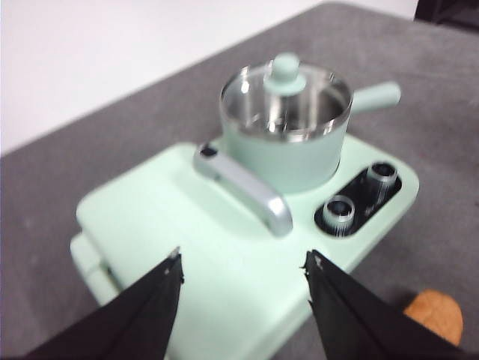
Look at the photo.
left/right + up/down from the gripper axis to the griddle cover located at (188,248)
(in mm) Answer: 57 millimeters to the left, 108 millimeters down.
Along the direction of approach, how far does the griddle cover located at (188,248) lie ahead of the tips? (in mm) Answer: 183 millimeters.
